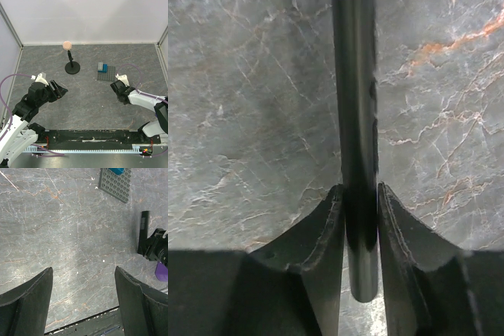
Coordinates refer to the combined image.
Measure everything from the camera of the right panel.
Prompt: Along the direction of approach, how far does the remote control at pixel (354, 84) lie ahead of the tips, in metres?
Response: Approx. 0.013 m.

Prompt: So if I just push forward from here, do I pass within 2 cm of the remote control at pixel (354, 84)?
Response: No.

